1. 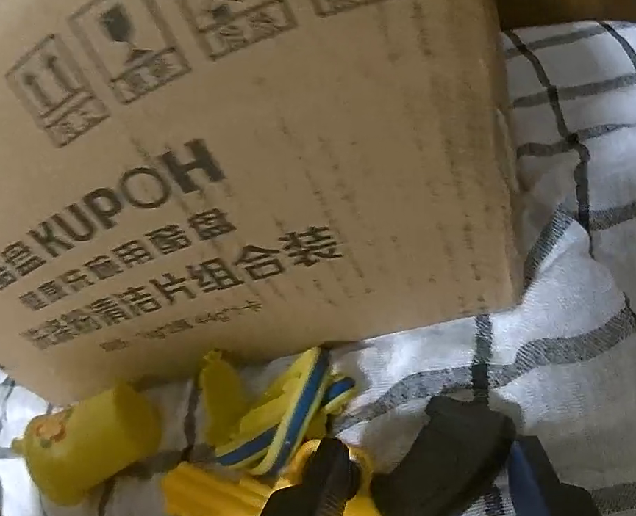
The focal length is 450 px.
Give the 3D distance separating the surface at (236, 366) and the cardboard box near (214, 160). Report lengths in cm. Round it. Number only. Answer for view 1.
9

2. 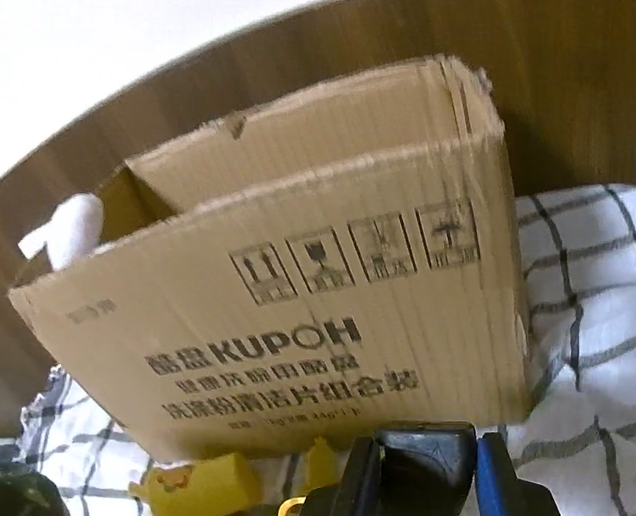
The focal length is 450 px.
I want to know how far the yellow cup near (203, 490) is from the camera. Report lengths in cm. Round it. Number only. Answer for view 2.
21

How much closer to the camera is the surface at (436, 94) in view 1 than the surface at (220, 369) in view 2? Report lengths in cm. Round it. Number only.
11

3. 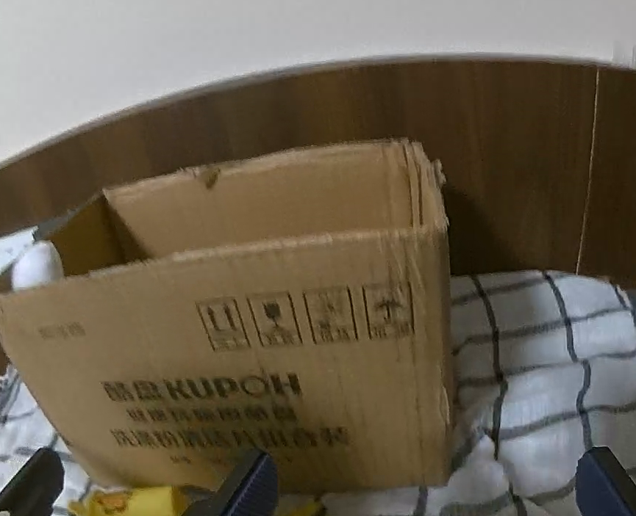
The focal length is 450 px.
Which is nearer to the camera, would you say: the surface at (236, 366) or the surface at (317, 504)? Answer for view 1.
surface at (317, 504)

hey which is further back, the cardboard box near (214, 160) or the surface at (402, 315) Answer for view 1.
surface at (402, 315)

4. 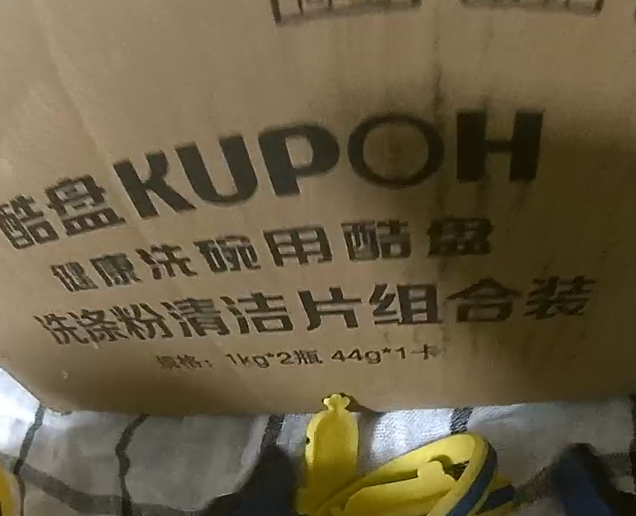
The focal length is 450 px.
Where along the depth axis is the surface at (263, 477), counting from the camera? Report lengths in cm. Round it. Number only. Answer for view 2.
23

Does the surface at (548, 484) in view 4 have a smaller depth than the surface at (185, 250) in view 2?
Yes

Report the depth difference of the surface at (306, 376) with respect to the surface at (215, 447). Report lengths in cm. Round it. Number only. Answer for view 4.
-2

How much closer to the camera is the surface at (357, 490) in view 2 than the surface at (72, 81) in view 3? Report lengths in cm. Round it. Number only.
29

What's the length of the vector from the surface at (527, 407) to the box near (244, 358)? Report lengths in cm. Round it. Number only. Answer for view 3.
17

